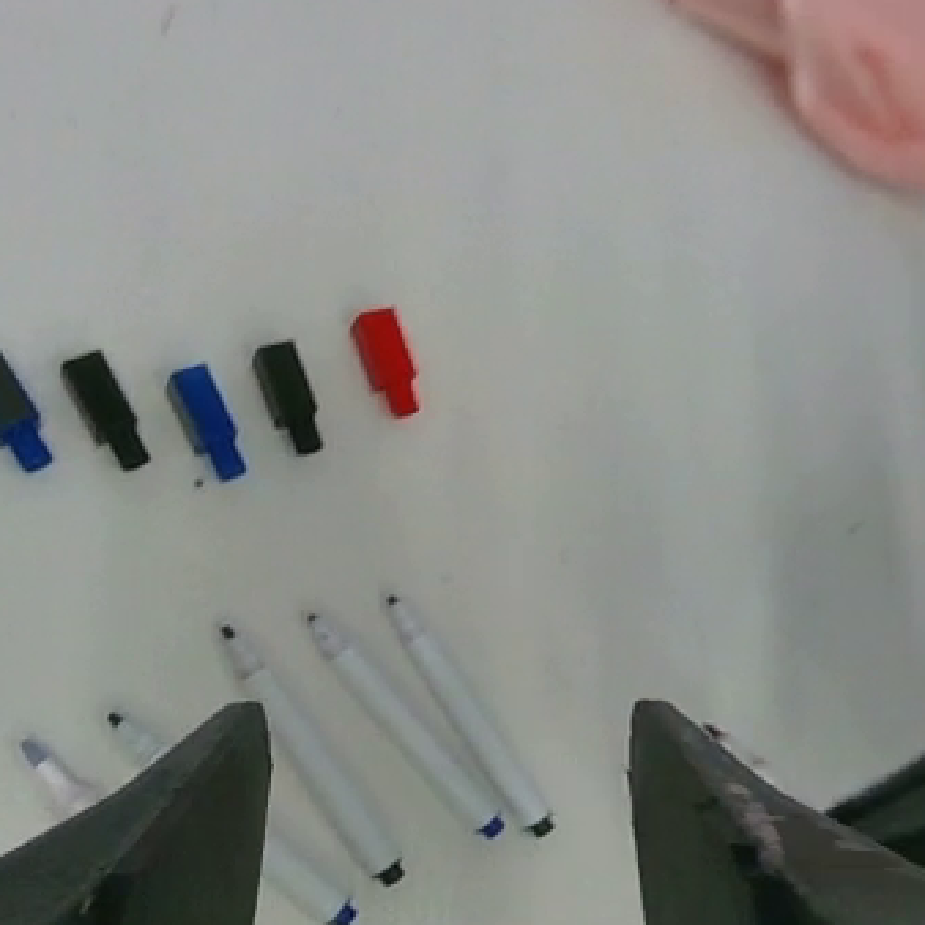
### Teleop check — nudging the hand 10 cm forward, would it still be short of the red cap at pixel (376, 329)?
Yes.

### Check: the red cap at pixel (376, 329) lies to the left of the end effector?
Yes.

